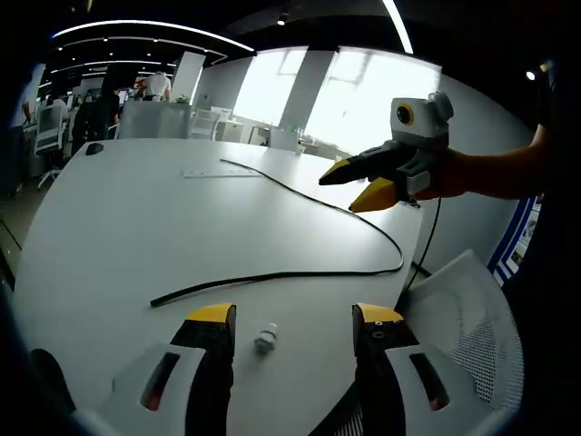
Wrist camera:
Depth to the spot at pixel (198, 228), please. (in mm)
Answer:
317
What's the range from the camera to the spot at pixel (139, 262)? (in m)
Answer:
0.200
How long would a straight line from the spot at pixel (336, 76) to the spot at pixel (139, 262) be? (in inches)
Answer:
142.3
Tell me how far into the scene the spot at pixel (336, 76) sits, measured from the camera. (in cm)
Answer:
259.1
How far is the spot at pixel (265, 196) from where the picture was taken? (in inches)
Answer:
21.5
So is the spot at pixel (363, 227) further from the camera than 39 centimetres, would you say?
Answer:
yes
